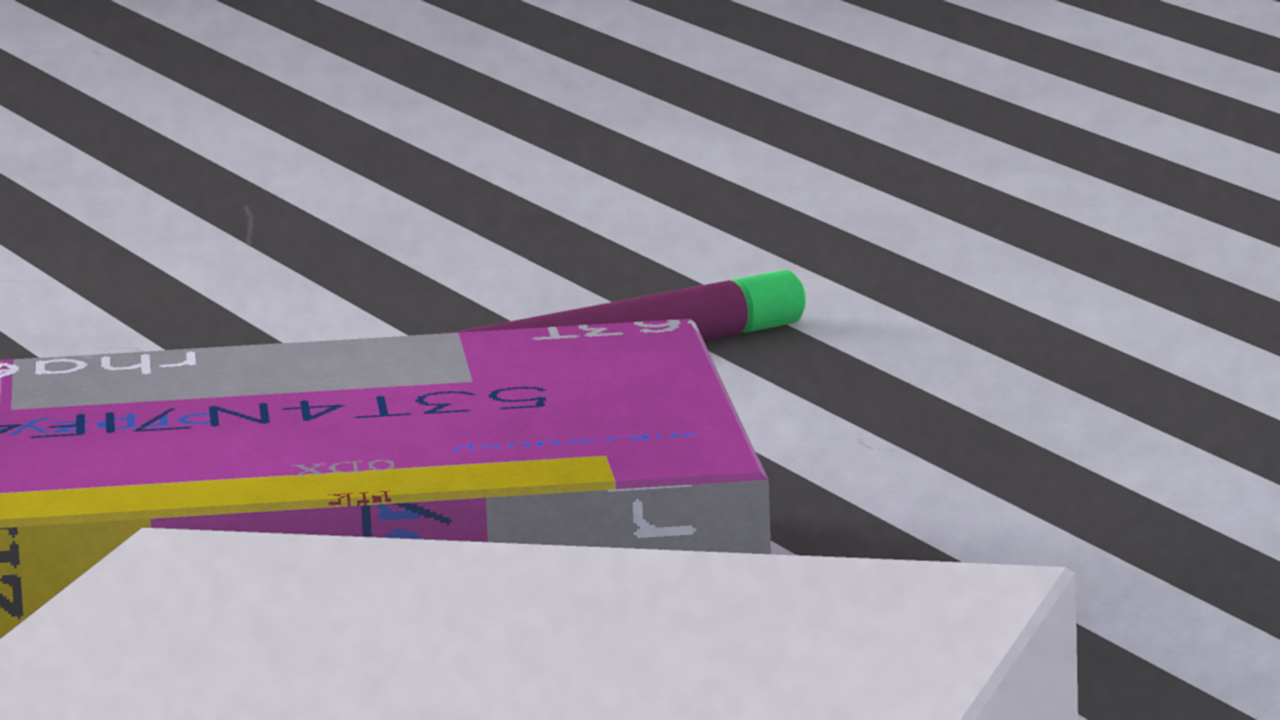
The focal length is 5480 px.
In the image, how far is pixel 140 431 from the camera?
668mm

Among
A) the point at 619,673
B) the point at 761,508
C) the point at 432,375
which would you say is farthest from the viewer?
the point at 432,375

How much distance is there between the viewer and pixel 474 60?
1026mm

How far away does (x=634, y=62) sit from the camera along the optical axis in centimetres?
101.9

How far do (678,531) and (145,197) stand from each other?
298 millimetres

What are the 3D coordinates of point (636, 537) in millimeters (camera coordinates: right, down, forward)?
(0, 21, 640)

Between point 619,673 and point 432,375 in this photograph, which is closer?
point 619,673

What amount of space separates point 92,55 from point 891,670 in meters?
0.553

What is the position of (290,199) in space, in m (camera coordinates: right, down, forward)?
(-0.058, -0.027, 0.916)

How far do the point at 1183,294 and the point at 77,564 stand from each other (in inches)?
9.70

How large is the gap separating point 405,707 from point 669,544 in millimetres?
135

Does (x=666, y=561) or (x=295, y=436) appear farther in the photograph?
(x=295, y=436)

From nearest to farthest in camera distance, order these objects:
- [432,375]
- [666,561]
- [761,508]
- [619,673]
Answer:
[619,673]
[666,561]
[761,508]
[432,375]

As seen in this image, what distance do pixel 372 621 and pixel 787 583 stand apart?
41 millimetres

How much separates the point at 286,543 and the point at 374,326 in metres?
0.266

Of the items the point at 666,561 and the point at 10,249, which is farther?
the point at 10,249

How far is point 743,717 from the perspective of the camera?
502 millimetres

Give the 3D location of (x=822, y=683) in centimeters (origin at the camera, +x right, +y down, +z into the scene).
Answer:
(1.7, 3.0, 51.1)

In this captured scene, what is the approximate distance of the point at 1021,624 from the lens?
52.6 cm

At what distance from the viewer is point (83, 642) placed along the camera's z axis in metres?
0.532

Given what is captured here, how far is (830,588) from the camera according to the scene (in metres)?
0.540

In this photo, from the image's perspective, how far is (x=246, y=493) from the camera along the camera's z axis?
639 millimetres

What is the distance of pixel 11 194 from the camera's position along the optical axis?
0.927m
